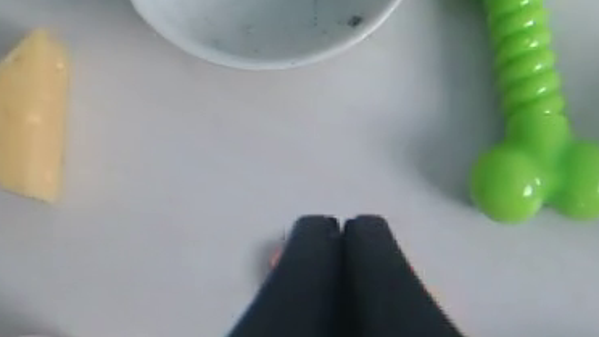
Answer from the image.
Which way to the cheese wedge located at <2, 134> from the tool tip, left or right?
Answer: left
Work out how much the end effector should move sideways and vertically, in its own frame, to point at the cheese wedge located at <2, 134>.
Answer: left 13.2 cm, down 6.8 cm
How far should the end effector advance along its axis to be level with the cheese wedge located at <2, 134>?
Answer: about 18.8 cm
